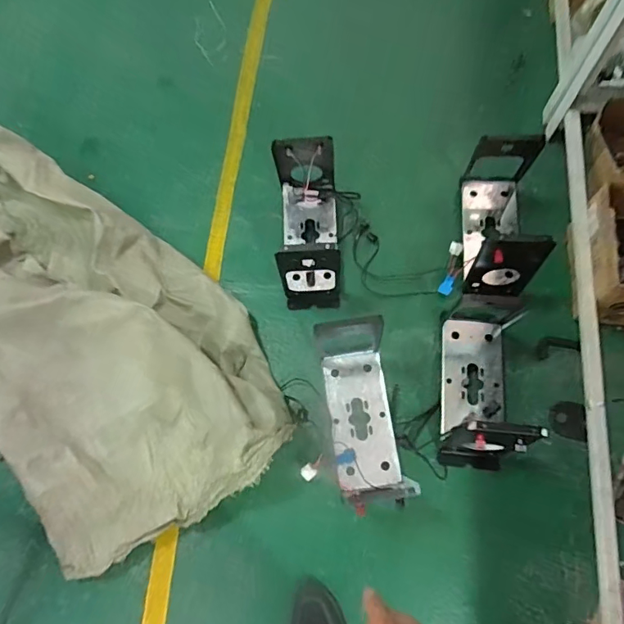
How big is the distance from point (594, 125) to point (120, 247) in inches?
47.54

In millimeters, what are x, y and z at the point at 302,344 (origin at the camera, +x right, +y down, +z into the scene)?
(-24, 82, 1243)

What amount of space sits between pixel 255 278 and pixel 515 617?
0.98 meters

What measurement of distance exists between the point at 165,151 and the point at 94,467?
91.9 cm

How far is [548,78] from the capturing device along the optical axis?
1369mm

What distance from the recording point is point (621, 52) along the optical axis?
52.09 inches

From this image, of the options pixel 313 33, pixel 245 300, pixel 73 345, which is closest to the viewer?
pixel 73 345

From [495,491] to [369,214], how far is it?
2.566 ft

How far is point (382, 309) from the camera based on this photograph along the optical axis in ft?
4.15

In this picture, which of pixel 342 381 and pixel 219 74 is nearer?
pixel 342 381

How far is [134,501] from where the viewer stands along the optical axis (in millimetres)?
1053

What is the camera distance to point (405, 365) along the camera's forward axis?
3.819 feet

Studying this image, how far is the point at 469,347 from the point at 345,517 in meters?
0.48

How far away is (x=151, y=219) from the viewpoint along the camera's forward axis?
137.8 cm

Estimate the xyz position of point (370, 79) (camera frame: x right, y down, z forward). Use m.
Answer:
(0.176, -0.702, 1.478)

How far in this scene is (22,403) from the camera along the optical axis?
111.6 centimetres

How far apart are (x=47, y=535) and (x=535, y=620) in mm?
1039

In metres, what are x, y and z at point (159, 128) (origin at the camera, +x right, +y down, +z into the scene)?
(-0.471, -0.564, 1.512)

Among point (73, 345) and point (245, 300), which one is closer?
point (73, 345)

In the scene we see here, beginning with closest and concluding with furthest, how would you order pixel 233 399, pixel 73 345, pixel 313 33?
pixel 233 399 → pixel 73 345 → pixel 313 33

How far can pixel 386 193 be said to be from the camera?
53.77 inches

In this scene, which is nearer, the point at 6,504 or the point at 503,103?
the point at 6,504

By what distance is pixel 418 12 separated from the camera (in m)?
1.56
